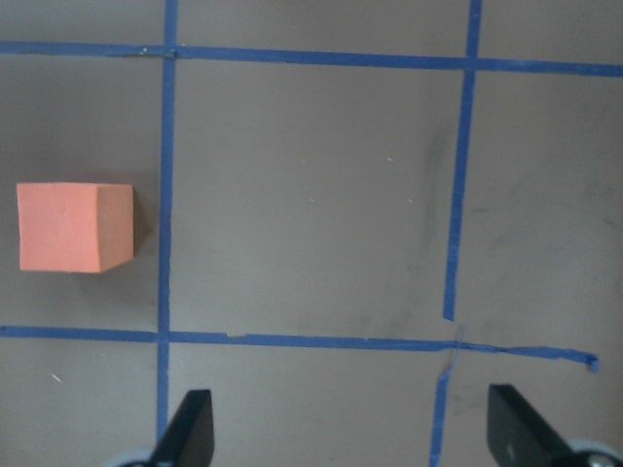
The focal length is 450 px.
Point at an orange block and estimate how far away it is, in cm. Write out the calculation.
Location: (76, 226)
Edge pixels: (74, 183), (74, 271)
Size in pixels = 271 − 183 = 88 px
Physical size ≈ 6.3 cm
Depth = focal length × physical size / size in pixels = 450 × 6.3 / 88 = 32.2 cm
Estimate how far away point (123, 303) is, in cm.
38.7
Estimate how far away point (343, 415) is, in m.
0.401
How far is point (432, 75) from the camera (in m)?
0.365
